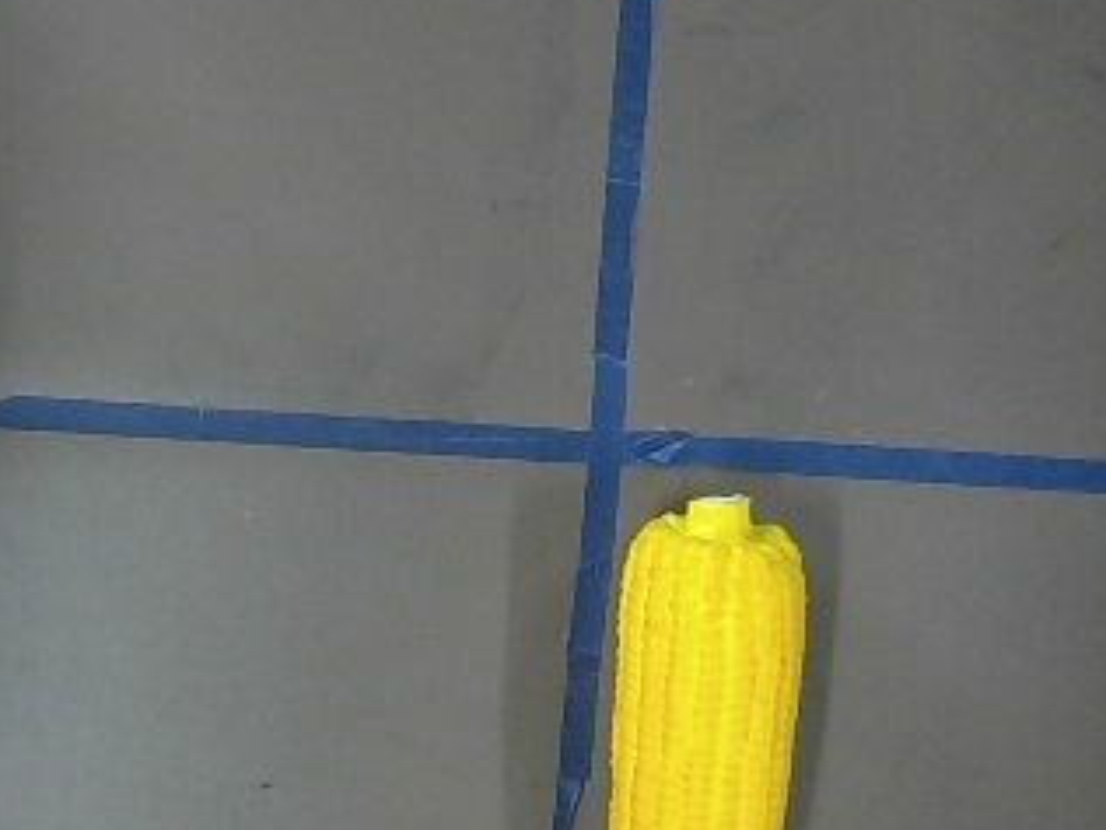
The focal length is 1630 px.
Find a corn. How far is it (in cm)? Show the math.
Position in the image: (712, 583)
Endpoints: (610, 806), (781, 817)
Size in the image = √((781 - 610)² + (817 - 806)²) = 171 px
True size ≈ 4.6 cm
Depth = focal length × true size / size in the image = 1630 × 4.6 / 171 = 43.8 cm
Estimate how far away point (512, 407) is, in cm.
46.7
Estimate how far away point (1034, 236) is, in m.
0.46
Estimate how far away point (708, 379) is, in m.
0.47
